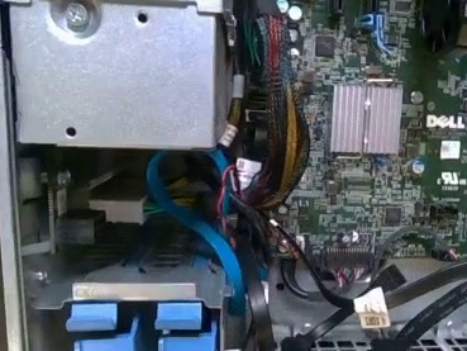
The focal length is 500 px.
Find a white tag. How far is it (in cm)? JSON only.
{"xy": [368, 306], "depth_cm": 21.7}
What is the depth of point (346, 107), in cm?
30.4
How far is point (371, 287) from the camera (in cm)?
32.0
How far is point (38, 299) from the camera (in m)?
0.182
